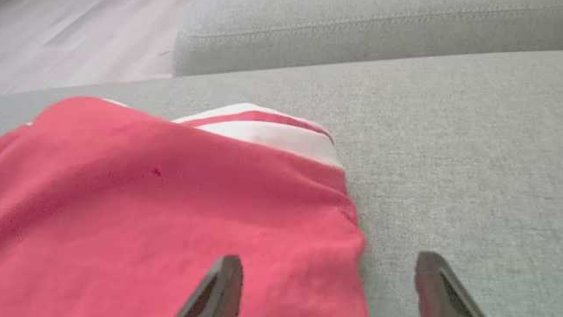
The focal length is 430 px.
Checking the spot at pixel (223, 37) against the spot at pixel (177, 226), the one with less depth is the spot at pixel (177, 226).
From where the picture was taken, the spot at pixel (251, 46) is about 56.5 cm away.
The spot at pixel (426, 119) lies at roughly 25.5 cm from the camera.
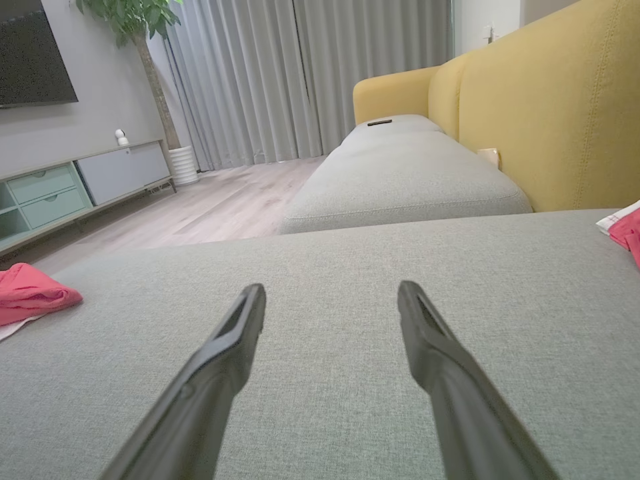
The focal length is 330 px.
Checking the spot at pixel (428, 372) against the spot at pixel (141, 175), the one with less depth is the spot at pixel (428, 372).
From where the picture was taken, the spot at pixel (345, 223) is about 72.8 cm away.
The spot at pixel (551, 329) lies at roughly 23.3 cm from the camera.
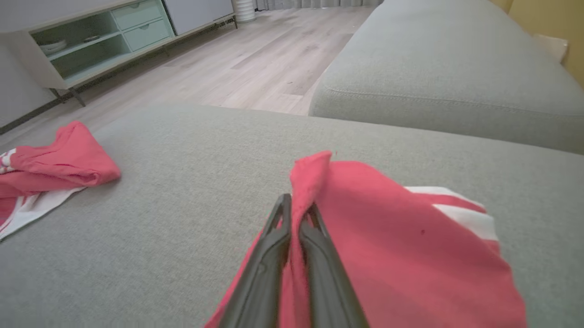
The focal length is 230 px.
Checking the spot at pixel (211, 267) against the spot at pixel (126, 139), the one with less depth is the spot at pixel (211, 267).
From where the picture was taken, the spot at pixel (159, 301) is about 17.7 cm away.
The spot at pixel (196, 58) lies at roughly 200.1 cm from the camera.
